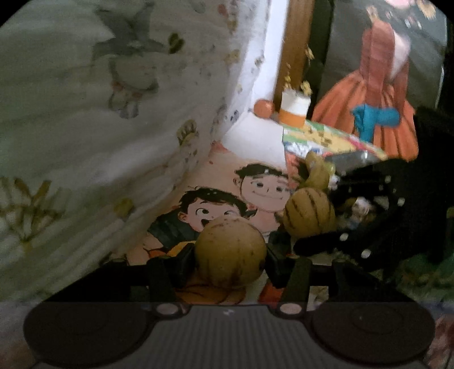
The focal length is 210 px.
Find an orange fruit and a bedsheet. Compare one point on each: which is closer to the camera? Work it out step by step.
Orange fruit: at (263, 108), depth: about 55.0 cm
Bedsheet: at (250, 193), depth: about 25.9 cm
Depths: 25.9 < 55.0
Answer: bedsheet
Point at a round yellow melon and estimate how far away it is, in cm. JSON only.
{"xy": [230, 252], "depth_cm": 11.8}
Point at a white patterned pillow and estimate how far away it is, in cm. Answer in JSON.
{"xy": [99, 113], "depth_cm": 7.5}
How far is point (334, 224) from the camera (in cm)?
17.9
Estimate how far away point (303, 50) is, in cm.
48.6
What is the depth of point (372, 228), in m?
0.130
